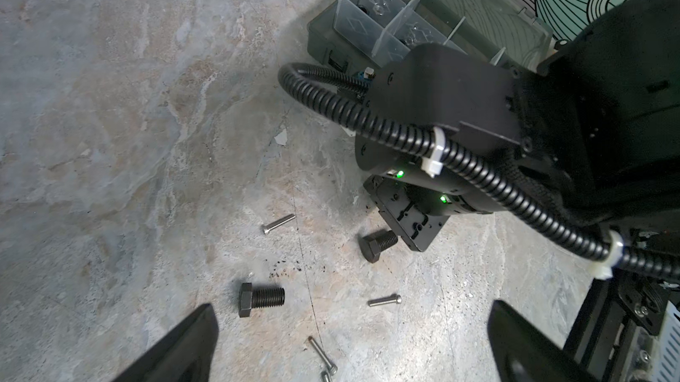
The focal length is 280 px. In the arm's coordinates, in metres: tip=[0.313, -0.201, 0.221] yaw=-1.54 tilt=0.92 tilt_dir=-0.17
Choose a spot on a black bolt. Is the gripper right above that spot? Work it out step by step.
Black bolt: at (268, 296)
Spot straight below the gripper: (302, 295)
Error right in the picture ~ -0.033 m
Error up in the picture ~ -0.001 m
Picture right, in the arm's axes = (cos(yaw), sin(yaw)) = (cos(-1.54), sin(-1.54)) = (0.031, -1.000)
Picture up, in the arm's axes = (-sin(yaw), cos(yaw)) = (1.000, 0.031)
Move = error right * picture right + error up * picture up = -0.033 * (0.031, -1.000) + (-0.001) * (1.000, 0.031) = (-0.002, 0.033) m
Goal = tip + move = (0.313, -0.201) + (-0.002, 0.033) = (0.311, -0.168) m
Length of the move = sqrt((-0.002)**2 + 0.033**2) = 0.033 m
Lined up (within 0.02 m)? 0.033 >= 0.02, so no
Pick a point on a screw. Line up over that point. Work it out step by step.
Screw: at (394, 298)
Spot straight below the gripper: (302, 295)
Error right in the picture ~ 0.098 m
Error up in the picture ~ -0.004 m
Picture right, in the arm's axes = (cos(yaw), sin(yaw)) = (cos(-1.54), sin(-1.54)) = (0.031, -1.000)
Picture up, in the arm's axes = (-sin(yaw), cos(yaw)) = (1.000, 0.031)
Move = error right * picture right + error up * picture up = 0.098 * (0.031, -1.000) + (-0.004) * (1.000, 0.031) = (-0.001, -0.098) m
Goal = tip + move = (0.313, -0.201) + (-0.001, -0.098) = (0.312, -0.299) m
Length of the move = sqrt((-0.001)**2 + (-0.098)**2) = 0.098 m
Lined up before moving (within 0.02 m)? 0.098 >= 0.02, so no
